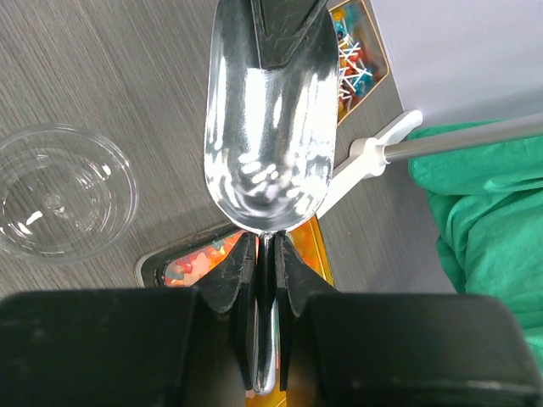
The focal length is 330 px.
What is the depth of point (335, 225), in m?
0.44
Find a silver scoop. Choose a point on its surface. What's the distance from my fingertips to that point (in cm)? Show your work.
Where the fingertips would meet: pixel (266, 243), depth: about 14.9 cm
Silver scoop: pixel (270, 125), depth: about 14.2 cm
Ahead = object depth - fingertip depth = 14.2 - 14.9 = -0.7 cm
Right of the fingertips: about 0.2 cm
Down from the fingertips: about -5.1 cm
Straight-line distance = sqrt(ahead^2 + right^2 + down^2) = sqrt((-0.7)^2 + 0.2^2 + (-5.1)^2) = 5.2 cm
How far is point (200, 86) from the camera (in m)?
0.32
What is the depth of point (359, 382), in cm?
3.9
